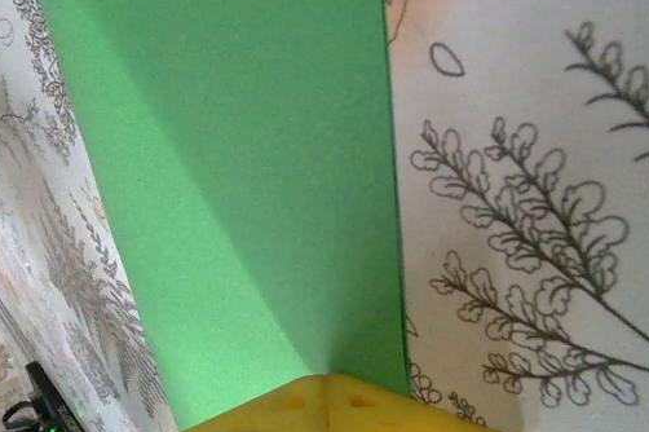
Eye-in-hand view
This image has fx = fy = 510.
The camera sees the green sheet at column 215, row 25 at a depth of 0.08 metres.
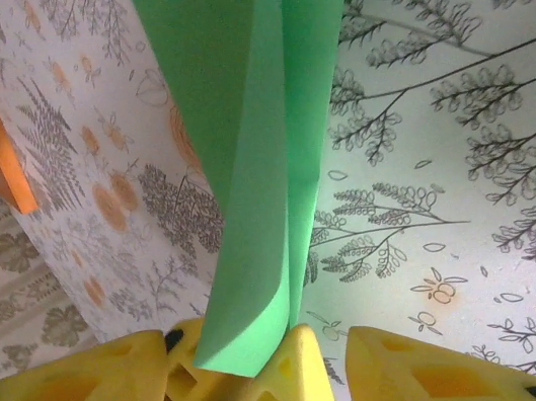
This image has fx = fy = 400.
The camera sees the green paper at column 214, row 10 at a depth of 0.12 metres.
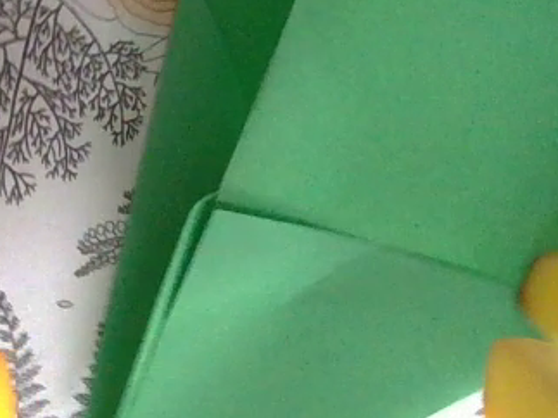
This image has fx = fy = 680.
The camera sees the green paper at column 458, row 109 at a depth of 0.14 metres.
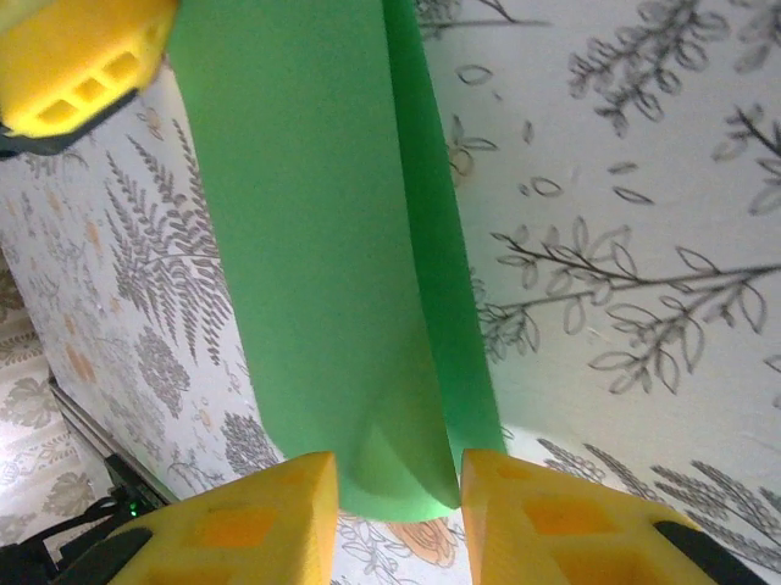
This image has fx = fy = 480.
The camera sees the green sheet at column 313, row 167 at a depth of 0.12 metres.
